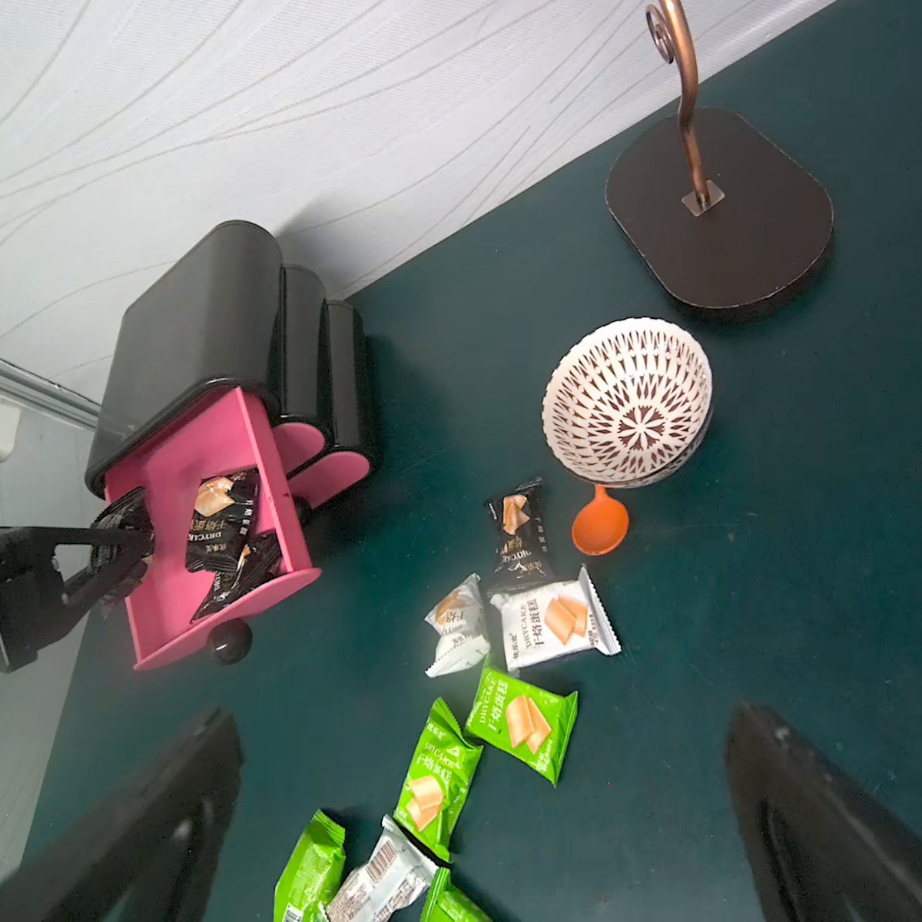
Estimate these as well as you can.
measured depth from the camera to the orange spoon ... 37 centimeters.
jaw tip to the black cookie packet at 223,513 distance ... 37 centimeters.
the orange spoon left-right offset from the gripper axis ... Right: 9 centimeters.
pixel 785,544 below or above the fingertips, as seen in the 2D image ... Above.
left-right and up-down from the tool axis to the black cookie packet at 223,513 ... Left: 20 centimeters; down: 13 centimeters.
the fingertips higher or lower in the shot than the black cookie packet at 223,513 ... Lower.
